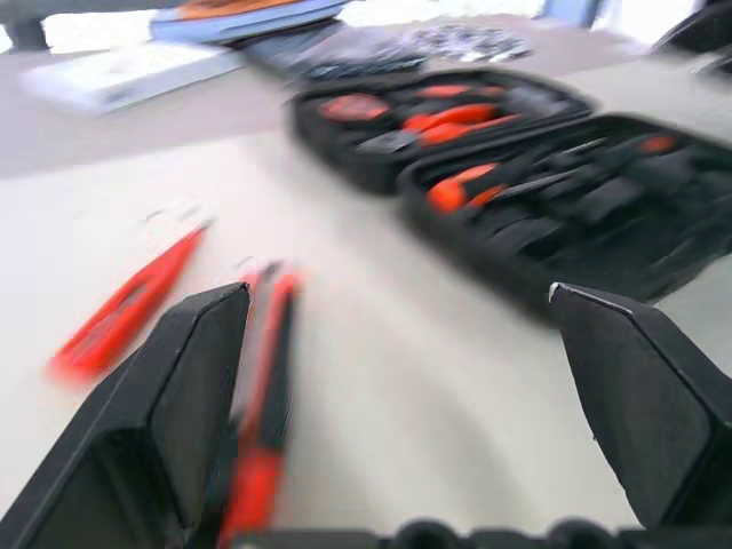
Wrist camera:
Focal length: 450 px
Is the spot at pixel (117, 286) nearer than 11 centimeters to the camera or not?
no
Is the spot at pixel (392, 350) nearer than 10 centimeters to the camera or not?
no
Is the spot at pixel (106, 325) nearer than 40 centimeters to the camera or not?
yes
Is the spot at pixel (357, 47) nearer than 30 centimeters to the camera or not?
no
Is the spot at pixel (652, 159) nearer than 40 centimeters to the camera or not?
yes
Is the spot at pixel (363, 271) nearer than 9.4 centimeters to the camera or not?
no
